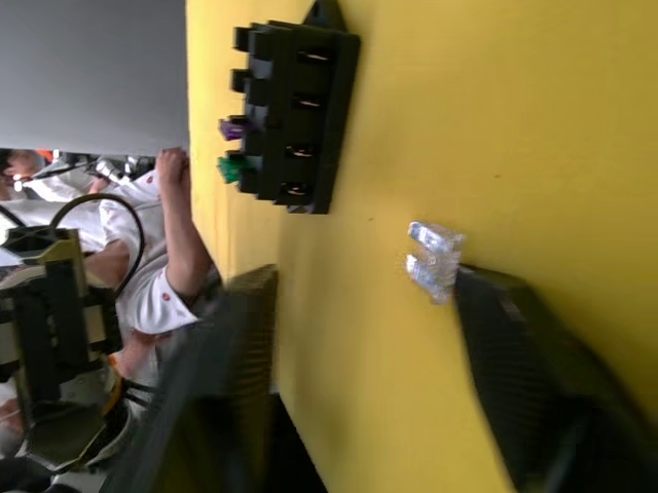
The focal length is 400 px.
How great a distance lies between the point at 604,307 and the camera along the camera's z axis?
6.9cm

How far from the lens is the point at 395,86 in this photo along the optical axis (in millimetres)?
118

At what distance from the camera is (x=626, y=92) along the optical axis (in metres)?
0.065

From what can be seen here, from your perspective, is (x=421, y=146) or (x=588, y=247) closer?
(x=588, y=247)

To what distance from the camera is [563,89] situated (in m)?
0.074

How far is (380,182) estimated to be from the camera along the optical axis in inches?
5.06

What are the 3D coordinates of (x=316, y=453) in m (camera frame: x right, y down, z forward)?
(-0.007, 0.098, 0.186)

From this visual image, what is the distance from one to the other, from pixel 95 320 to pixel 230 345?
0.170m

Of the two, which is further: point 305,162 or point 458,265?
point 305,162

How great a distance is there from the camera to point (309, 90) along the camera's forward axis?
0.434ft

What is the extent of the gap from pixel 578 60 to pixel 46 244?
0.233 meters

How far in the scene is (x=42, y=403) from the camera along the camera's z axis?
0.187 m

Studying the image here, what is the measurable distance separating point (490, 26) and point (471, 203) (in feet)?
0.127

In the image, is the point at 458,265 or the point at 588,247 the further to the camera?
the point at 458,265

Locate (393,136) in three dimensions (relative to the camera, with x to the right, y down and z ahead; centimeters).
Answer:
(1.9, -3.2, 12.1)

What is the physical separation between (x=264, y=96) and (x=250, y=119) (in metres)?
0.015

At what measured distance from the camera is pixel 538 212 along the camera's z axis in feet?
0.260
